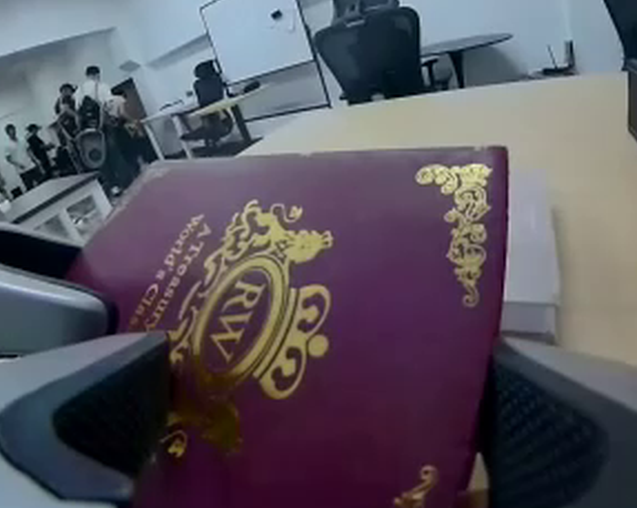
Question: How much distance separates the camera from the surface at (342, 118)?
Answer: 30.8 inches

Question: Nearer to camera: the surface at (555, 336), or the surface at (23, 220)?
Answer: The surface at (555, 336)

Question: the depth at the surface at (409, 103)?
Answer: 29.2 inches

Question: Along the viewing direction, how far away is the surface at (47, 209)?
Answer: 43.3 inches

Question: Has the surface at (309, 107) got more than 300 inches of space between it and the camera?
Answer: No

